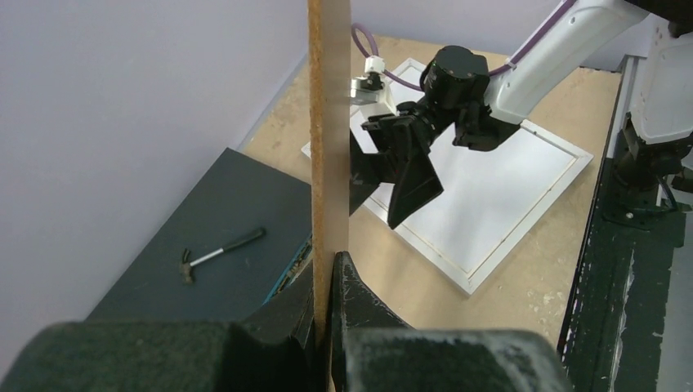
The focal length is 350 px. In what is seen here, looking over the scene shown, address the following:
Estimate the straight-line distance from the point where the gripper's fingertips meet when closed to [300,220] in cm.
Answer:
50.6

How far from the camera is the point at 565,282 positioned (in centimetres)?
55.4

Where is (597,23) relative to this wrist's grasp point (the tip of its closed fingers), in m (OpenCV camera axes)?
(0.243, -0.194, 0.184)

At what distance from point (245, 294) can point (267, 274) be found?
4.9 centimetres

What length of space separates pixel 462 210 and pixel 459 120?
0.208 metres

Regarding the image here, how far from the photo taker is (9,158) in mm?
470

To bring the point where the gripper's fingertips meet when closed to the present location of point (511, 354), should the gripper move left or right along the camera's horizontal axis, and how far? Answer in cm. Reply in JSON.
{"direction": "right", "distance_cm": 2.2}

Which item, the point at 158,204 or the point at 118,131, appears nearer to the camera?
the point at 118,131

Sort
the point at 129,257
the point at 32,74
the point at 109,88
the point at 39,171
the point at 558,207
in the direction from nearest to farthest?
the point at 32,74 → the point at 39,171 → the point at 109,88 → the point at 558,207 → the point at 129,257

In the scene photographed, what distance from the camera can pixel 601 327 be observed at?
51.1cm

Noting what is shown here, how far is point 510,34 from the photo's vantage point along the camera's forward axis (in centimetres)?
78.4

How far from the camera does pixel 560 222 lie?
59.9 cm

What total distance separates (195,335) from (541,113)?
80.2 cm

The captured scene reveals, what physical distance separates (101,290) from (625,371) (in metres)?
0.859

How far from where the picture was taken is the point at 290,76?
91.0 cm

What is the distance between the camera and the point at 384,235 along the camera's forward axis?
2.125 feet

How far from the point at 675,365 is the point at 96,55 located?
0.931 metres

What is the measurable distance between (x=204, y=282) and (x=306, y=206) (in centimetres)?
22.6

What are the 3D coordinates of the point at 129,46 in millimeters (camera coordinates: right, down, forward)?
(-356, -245, 556)

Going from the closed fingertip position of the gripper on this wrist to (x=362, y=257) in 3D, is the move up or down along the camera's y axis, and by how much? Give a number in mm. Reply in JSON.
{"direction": "down", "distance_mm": 80}

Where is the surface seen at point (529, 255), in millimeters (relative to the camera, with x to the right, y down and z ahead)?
(296, 93, 583)

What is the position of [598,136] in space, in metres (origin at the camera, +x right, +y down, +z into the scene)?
(0.465, -0.118, 0.655)

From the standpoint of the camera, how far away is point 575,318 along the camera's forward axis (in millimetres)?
524

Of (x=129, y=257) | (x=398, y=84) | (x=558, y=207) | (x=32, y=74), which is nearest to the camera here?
(x=32, y=74)

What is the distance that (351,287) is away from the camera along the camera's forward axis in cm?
10.0

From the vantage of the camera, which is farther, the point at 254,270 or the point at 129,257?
the point at 129,257

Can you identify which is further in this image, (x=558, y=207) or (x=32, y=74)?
(x=558, y=207)
